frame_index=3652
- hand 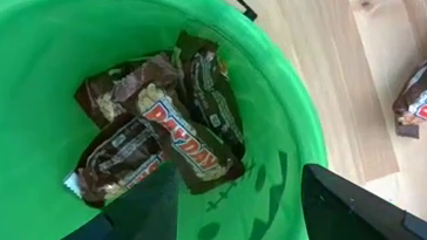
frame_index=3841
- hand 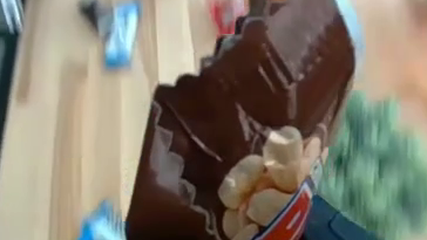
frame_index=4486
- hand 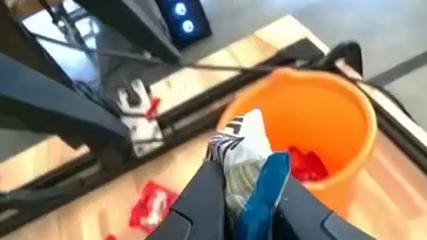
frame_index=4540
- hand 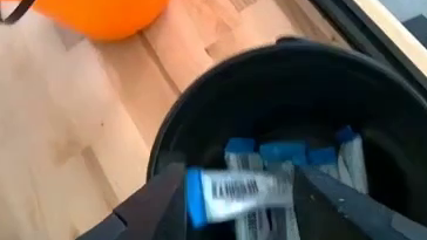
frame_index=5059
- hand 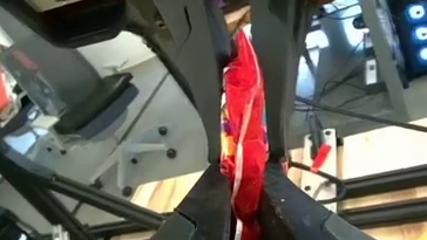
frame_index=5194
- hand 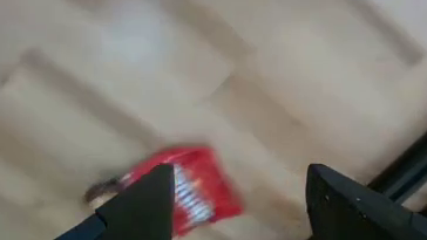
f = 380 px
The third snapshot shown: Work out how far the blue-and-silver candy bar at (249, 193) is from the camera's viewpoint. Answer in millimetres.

83

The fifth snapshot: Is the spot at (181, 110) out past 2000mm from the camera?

Yes.

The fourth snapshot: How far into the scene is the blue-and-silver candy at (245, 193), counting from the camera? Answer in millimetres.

240

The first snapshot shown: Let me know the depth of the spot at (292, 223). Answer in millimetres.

160

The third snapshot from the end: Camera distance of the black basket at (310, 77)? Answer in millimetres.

224

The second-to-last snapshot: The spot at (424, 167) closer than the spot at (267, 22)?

No.

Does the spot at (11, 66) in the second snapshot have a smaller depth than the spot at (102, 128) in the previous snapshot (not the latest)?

Yes.

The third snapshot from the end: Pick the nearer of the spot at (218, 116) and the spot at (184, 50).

spot at (218, 116)

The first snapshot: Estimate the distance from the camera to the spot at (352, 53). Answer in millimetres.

258

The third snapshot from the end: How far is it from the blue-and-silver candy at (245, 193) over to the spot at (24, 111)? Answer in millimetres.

245

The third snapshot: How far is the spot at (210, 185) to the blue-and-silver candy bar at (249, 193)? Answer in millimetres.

10

